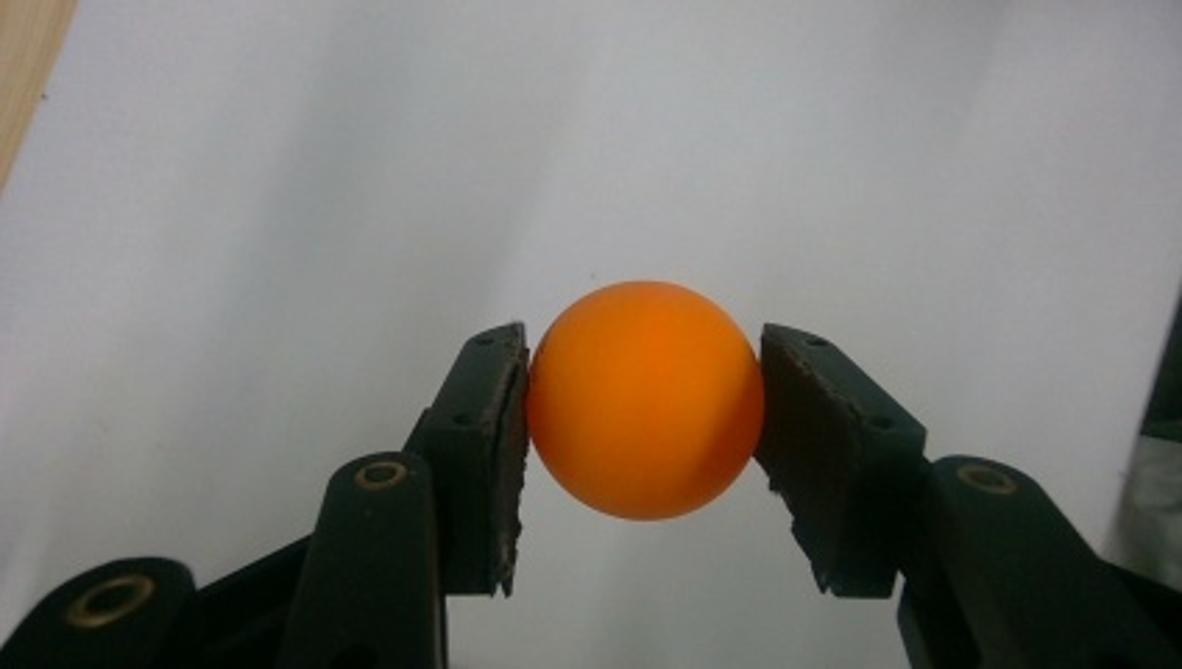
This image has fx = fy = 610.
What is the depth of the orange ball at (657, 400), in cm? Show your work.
True span ~ 3.4 cm
Endpoints: (528, 400), (762, 400)
Span in pixels = 762 - 528 = 234 px
Distance from the camera = focal length * true span / span in pixels = 610 * 3.4 / 234 = 8.9 cm
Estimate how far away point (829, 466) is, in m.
0.071
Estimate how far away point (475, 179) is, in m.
0.270
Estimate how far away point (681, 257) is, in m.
0.270
